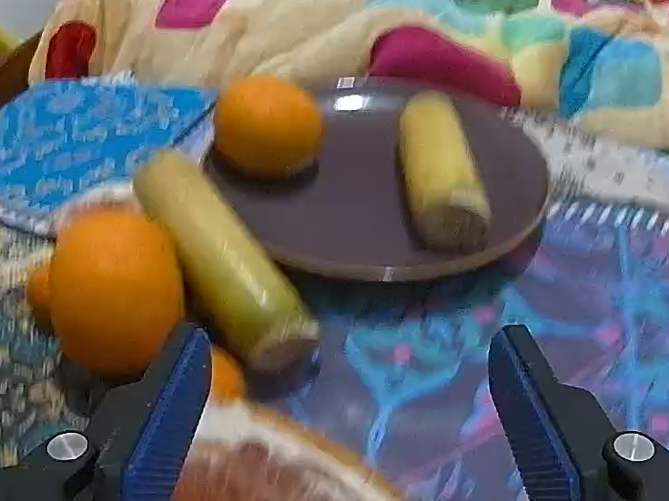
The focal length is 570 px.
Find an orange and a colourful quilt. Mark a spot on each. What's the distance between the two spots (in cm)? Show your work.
Orange: at (268, 120), depth ≈ 29.6 cm
Colourful quilt: at (455, 17), depth ≈ 60.2 cm
Difference across the image ≈ 23.1 cm
Depth difference = 60.2 − 29.6 = 30.6 cm
Straight-line distance = √(difference across the image² + depth difference²) = √(23.1² + 30.6²) = 38.3 cm
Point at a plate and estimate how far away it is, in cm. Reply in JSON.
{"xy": [339, 218], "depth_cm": 29.4}
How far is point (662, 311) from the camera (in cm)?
24.1
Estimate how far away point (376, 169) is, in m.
0.330
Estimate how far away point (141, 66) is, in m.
0.655
